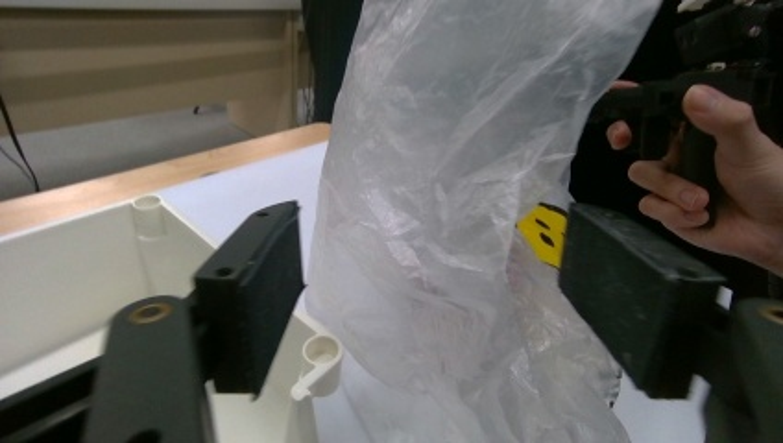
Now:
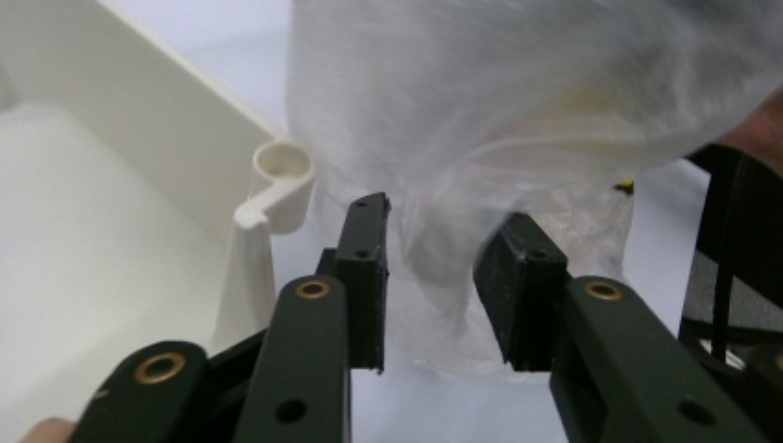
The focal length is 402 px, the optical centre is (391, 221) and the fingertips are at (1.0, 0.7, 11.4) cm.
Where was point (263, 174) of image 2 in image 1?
[309, 360]
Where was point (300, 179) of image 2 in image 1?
[333, 361]
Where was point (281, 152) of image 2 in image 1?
[321, 342]
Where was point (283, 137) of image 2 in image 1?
[322, 331]
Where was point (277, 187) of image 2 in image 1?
[318, 368]
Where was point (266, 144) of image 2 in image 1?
[311, 338]
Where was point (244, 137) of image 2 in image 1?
[298, 331]
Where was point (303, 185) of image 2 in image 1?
[335, 364]
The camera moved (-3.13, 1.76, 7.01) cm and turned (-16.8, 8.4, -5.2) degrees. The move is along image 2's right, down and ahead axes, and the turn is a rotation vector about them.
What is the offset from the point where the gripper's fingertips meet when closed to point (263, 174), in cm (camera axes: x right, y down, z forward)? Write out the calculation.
In image 1: (309, 360)
Lens distortion: small
With the camera's turn undone = (309, 360) rotated by (16.8, -8.4, 5.2) degrees = (244, 230)
Disparity in y = 230 - 174 = 56 px
Pixels from centre = 230 - 221 = 9 px
Depth = (focal length × move down - pixels from centre × move ahead) / disparity = (402 × 1.76 - 9 × 7.01) / 56 = (707.52 - 63.09) / 56 = 644.43 / 56 = 11.5 cm
Right of the camera = (x - centre x) × depth / focal length = (263 - 391) × 11.5 / 402 = -3.7 cm
Down from the camera = (y - centre y) × depth / focal length = (174 - 221) × 11.5 / 402 = -1.3 cm
Offset = (right, down, depth) - fingertips = (-3.7, -1.3, 11.5) - (1.0, 0.7, 11.4) = (-4.7, -2.0, 0.1) cm
Between the fingers? no
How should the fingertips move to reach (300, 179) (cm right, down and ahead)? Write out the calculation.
In image 1: (333, 361)
Lens distortion: small
With the camera's turn undone = (333, 361) rotated by (16.8, -8.4, 5.2) degrees = (269, 232)
Disparity in y = 232 - 179 = 53 px
Pixels from centre = 232 - 221 = 11 px
Depth = (focal length × move down - pixels from centre × move ahead) / disparity = (402 × 1.76 - 11 × 7.01) / 53 = (707.52 - 77.11) / 53 = 630.41 / 53 = 11.9 cm
Right of the camera = (x - centre x) × depth / focal length = (300 - 391) × 11.9 / 402 = -2.7 cm
Down from the camera = (y - centre y) × depth / focal length = (179 - 221) × 11.9 / 402 = -1.2 cm
Offset = (right, down, depth) - fingertips = (-2.7, -1.2, 11.9) - (1.0, 0.7, 11.4) = (-3.7, -1.9, 0.5) cm
Between the fingers? maybe
